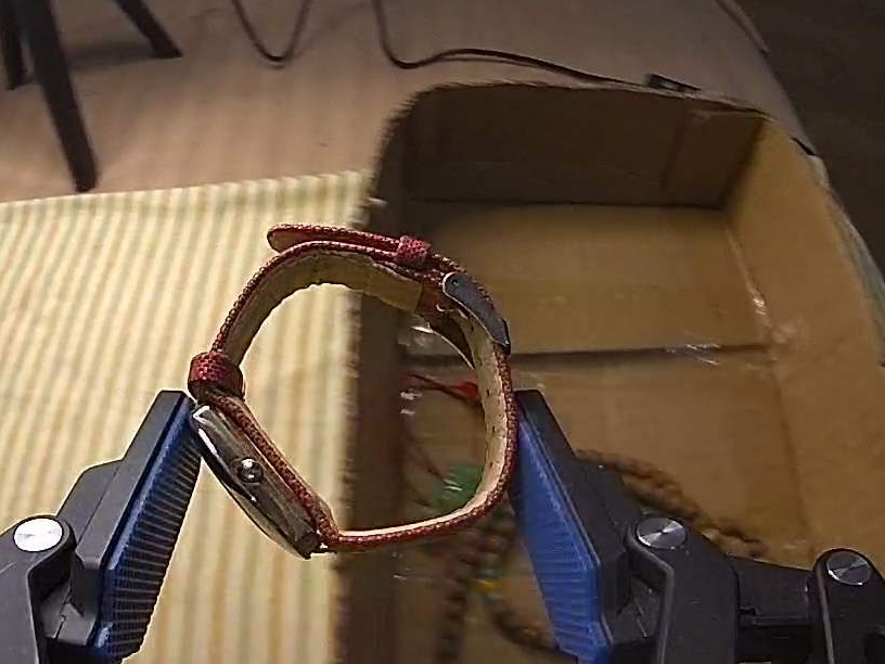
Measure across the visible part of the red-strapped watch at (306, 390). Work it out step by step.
Real size ≈ 5.4 cm
Opposite edges: (194, 399), (509, 374)
Size in pixels = sqrt((509 - 194)^2 + (399 - 374)^2) = 316 px
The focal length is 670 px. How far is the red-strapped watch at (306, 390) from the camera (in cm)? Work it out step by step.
Depth = focal length * real size / size in pixels = 670 * 5.4 / 316 = 11.4 cm
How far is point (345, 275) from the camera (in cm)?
12.4
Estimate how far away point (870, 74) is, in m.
0.918
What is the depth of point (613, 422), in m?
0.224
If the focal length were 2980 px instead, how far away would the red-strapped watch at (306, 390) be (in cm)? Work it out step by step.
Depth = focal length * real size / size in pixels = 2980 * 5.4 / 316 = 50.9 cm
